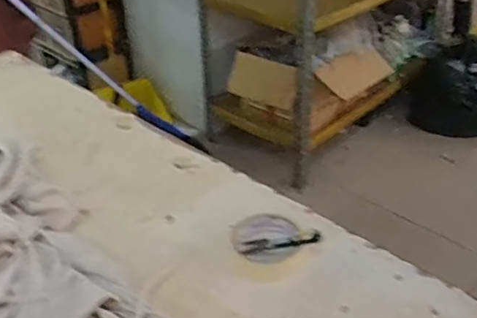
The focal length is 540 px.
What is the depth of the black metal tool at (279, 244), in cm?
64.2
